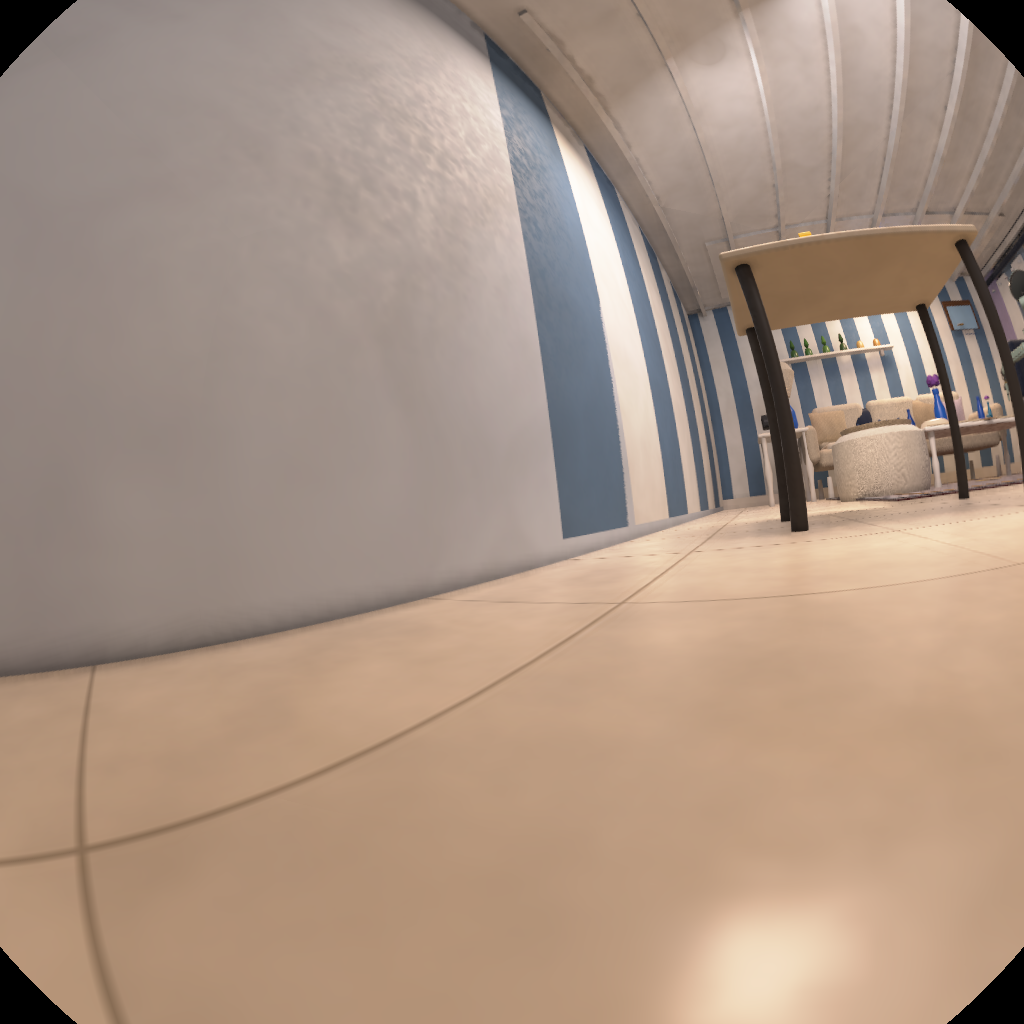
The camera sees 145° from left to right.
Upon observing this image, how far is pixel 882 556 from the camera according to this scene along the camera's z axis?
366 mm

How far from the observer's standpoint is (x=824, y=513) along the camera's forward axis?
52.69 inches

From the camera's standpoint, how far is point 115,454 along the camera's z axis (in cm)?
25.3

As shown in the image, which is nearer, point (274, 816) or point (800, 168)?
point (274, 816)

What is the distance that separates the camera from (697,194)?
2498 millimetres

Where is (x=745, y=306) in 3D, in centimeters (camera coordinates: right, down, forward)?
(79.4, -69.9, 109.6)

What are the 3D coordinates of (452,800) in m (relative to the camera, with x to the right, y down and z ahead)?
(-0.021, 0.101, 0.115)

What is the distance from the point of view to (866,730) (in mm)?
96

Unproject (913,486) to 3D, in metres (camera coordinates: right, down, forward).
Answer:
(2.480, -0.158, 1.619)

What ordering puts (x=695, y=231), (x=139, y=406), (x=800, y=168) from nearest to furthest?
1. (x=139, y=406)
2. (x=800, y=168)
3. (x=695, y=231)

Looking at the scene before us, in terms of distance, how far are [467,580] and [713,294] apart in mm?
5339

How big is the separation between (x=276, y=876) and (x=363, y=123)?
39.88 inches

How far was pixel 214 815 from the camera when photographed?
8.7 cm

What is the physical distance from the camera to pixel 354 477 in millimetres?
502

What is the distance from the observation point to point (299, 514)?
43.1cm

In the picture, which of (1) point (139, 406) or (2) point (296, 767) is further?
(1) point (139, 406)

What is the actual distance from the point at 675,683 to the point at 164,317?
0.562m

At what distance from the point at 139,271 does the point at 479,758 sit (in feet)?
1.798

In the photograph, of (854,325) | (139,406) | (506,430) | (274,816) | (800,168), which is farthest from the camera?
(854,325)

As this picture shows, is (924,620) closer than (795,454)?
Yes

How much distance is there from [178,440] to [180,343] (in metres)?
0.110

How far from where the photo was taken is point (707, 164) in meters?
2.027

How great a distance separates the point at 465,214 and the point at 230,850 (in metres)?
1.056
